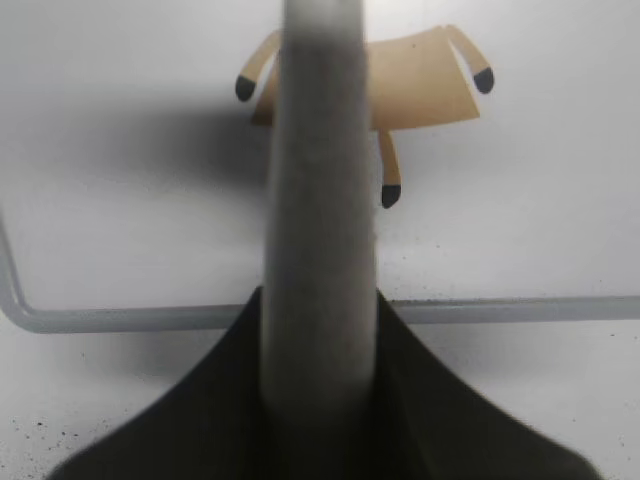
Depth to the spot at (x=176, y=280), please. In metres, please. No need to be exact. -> 0.15 metres
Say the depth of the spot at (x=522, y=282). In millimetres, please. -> 145 millimetres
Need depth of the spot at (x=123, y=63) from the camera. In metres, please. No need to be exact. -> 0.13 metres
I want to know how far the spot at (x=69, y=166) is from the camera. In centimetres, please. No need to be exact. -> 14 centimetres
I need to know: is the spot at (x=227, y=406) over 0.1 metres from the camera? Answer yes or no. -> no
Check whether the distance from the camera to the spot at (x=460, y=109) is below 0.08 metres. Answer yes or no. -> no
